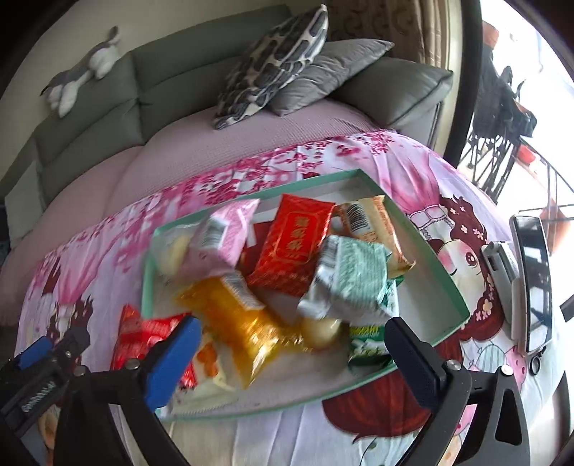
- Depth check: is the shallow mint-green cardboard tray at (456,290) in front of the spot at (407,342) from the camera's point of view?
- no
